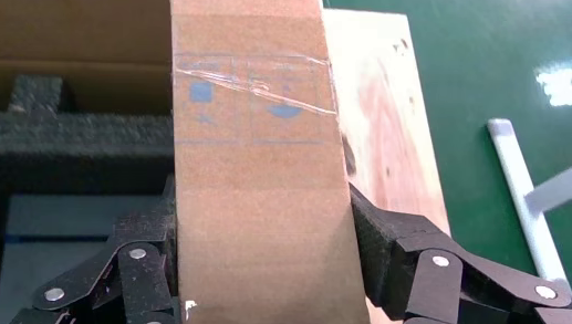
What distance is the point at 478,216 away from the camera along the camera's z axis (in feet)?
4.028

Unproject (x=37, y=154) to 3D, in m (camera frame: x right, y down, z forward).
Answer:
(-0.198, -0.006, 0.363)

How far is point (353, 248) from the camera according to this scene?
0.463ft

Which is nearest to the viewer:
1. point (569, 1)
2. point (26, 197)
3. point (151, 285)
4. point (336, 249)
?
point (151, 285)

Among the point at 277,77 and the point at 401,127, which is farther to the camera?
the point at 401,127

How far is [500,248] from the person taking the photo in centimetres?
120.9

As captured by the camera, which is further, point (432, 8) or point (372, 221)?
point (432, 8)

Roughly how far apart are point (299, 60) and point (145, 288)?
0.301 ft

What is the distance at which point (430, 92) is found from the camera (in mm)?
1340

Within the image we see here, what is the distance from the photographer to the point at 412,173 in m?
1.085

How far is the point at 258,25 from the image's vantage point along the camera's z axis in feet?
0.532

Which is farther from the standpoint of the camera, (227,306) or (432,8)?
(432,8)

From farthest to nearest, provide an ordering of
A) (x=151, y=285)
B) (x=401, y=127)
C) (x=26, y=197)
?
(x=401, y=127)
(x=26, y=197)
(x=151, y=285)

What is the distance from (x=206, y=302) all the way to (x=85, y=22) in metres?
0.302

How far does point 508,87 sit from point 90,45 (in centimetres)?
129.3

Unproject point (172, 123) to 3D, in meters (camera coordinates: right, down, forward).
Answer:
(-0.096, -0.032, 0.399)

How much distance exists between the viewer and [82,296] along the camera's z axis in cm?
9.8

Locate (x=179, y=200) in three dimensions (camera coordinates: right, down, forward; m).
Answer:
(-0.030, 0.011, 0.135)

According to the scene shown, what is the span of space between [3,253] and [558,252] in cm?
123.0

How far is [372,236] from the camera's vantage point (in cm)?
13.5

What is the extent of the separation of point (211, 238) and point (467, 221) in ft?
3.868

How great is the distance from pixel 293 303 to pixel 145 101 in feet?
1.164

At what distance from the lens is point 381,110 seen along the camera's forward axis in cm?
112.2
